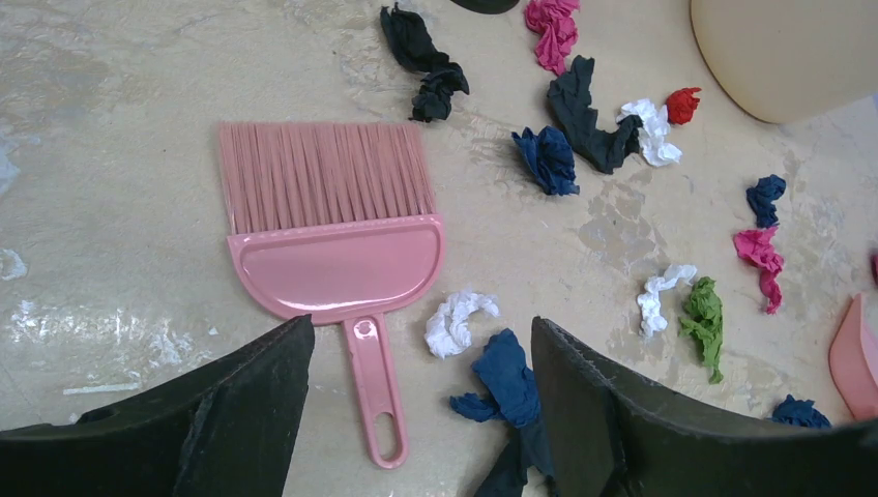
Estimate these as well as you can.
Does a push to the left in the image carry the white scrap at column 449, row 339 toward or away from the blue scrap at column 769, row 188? Away from
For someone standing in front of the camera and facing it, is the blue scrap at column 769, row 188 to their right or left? Left
